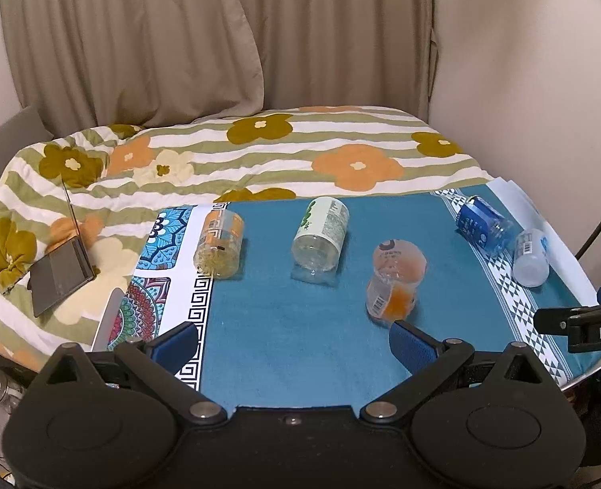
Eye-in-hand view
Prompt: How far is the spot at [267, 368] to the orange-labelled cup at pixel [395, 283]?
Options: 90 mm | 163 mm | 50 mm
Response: 163 mm

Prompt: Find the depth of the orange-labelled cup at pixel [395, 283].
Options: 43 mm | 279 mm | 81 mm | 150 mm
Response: 279 mm

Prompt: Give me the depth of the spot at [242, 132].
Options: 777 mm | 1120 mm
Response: 1120 mm

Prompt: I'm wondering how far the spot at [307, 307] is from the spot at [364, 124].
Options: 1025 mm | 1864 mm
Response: 1025 mm

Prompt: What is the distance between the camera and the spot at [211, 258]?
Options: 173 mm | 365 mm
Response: 365 mm

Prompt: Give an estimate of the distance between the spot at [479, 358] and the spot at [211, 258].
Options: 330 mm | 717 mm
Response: 330 mm

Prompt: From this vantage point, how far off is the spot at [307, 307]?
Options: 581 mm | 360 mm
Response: 360 mm

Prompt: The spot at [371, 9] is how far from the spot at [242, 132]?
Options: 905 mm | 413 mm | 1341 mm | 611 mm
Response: 905 mm

